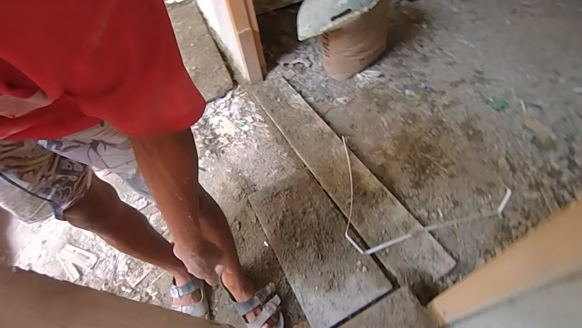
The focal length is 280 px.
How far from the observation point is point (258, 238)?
99.5 centimetres

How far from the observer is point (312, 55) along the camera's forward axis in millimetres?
1592

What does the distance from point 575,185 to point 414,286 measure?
772 millimetres

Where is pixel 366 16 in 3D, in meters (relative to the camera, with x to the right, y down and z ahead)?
(0.371, -0.726, 1.390)

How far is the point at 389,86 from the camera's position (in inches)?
56.88

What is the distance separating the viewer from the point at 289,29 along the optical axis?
69.20 inches

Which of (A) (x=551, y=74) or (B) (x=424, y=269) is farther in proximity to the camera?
(A) (x=551, y=74)

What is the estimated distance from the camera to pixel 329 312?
81.2 cm

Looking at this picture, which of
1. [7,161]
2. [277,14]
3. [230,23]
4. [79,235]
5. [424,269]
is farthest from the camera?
[277,14]

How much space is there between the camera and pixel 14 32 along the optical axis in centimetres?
12.2

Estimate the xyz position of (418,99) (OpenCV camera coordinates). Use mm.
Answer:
(620, -315, 1373)

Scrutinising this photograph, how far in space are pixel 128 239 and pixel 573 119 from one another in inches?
68.31

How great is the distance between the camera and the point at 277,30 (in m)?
1.79

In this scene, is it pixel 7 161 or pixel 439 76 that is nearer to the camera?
pixel 7 161

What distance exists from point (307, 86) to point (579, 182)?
117.9 centimetres

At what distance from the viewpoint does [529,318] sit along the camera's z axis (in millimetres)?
402

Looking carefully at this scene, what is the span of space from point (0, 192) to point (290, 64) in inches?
51.83

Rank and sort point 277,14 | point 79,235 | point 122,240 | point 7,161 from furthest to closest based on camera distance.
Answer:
1. point 277,14
2. point 79,235
3. point 122,240
4. point 7,161

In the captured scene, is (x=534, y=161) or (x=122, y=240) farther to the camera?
(x=534, y=161)

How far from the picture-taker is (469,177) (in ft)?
3.59

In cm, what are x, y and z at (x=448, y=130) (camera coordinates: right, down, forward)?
(69.2, -14.6, 124.0)

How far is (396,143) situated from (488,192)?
0.38 metres

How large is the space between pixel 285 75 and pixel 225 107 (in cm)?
35.9
